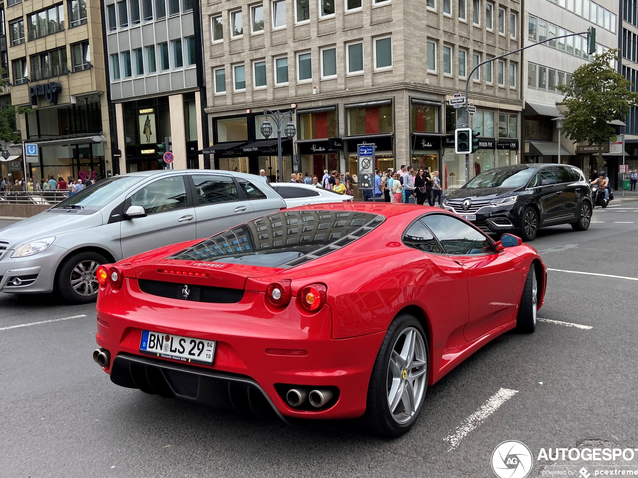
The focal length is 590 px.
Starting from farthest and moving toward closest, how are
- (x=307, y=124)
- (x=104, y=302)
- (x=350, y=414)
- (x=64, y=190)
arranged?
(x=307, y=124) → (x=64, y=190) → (x=104, y=302) → (x=350, y=414)

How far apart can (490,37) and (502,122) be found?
538 cm

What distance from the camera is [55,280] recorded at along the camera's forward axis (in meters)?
7.11

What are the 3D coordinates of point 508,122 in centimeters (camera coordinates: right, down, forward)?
(1254, -772, 3928)

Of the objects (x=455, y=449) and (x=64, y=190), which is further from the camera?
(x=64, y=190)

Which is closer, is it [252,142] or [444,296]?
[444,296]

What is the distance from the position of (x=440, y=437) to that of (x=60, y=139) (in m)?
49.3

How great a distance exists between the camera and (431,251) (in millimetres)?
4011

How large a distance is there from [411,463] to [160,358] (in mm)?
1452

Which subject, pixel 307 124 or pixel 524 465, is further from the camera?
pixel 307 124

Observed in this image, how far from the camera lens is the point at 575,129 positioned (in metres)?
39.1

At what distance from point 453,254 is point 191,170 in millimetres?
5361

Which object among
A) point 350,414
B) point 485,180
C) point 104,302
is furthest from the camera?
point 485,180

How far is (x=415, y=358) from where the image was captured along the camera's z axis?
139 inches

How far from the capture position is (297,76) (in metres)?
33.9

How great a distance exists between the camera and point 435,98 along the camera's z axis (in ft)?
105

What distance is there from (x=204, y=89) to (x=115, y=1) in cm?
1070

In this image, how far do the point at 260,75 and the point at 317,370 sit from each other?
34.7 meters

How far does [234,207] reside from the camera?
8830 millimetres

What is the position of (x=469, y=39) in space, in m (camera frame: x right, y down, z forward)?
(8.79, -11.68, 34.60)

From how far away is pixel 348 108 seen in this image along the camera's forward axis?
32.0m

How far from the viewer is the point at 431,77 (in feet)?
104

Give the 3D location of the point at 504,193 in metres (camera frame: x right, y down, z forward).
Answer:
(4.04, -1.00, 12.90)
